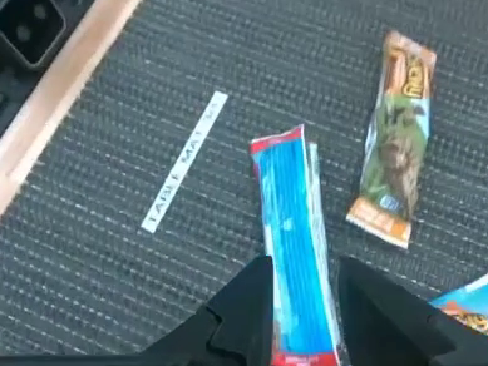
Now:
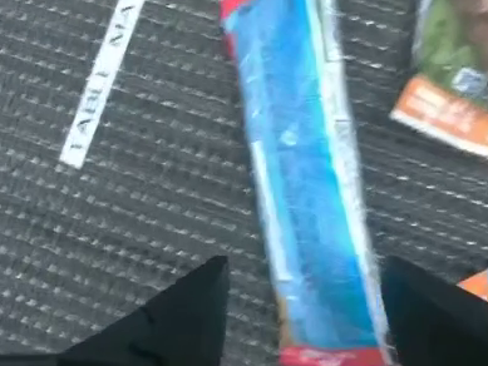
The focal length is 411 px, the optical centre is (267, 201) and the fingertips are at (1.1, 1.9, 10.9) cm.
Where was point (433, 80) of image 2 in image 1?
[369, 200]
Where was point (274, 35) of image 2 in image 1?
[281, 166]
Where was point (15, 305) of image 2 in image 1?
[96, 317]
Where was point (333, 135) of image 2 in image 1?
[312, 226]
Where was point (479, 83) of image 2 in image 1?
[394, 204]
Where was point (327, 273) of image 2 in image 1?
[305, 305]
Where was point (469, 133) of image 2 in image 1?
[390, 232]
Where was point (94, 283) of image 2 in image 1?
[153, 307]
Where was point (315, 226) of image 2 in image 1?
[299, 277]
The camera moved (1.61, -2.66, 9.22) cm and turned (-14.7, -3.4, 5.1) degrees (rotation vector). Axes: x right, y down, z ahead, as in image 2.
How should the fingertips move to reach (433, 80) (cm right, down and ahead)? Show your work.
In image 1: (369, 200)
Lens distortion: small
Corrected for the turn = (369, 200) rotated by (14.7, 3.4, -5.1) degrees = (394, 80)
Disparity in x = 394 - 433 = -39 px
Pixels from centre = 394 - 267 = 127 px
Depth = (focal length * move right - pixels from centre * move ahead) / disparity = (411 * 1.61 - 127 * 9.22) / (-39) = (661.71 - 1170.94) / (-39) = -509.23 / (-39) = 13.1 cm
Right of the camera = (x - centre x) * depth / focal length = (433 - 267) * 13.1 / 411 = 5.3 cm
Down from the camera = (y - centre y) * depth / focal length = (80 - 201) * 13.1 / 411 = -3.9 cm
Offset = (right, down, depth) - fingertips = (5.3, -3.9, 13.1) - (1.1, 1.9, 10.9) = (4.2, -5.8, 2.2) cm
Between the fingers? no
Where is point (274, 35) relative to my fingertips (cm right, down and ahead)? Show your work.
In image 1: (281, 166)
Lens distortion: small
Corrected for the turn = (281, 166) rotated by (14.7, 3.4, -5.1) degrees = (299, 52)
Disparity in x = 299 - 274 = 25 px
Pixels from centre = 299 - 267 = 32 px
Depth = (focal length * move right - pixels from centre * move ahead) / disparity = (411 * 1.61 - 32 * 9.22) / 25 = (661.71 - 295.04) / 25 = 366.67 / 25 = 14.7 cm
Right of the camera = (x - centre x) * depth / focal length = (274 - 267) * 14.7 / 411 = 0.3 cm
Down from the camera = (y - centre y) * depth / focal length = (35 - 201) * 14.7 / 411 = -5.9 cm
Offset = (right, down, depth) - fingertips = (0.3, -5.9, 14.7) - (1.1, 1.9, 10.9) = (-0.8, -7.8, 3.8) cm
Between the fingers? no
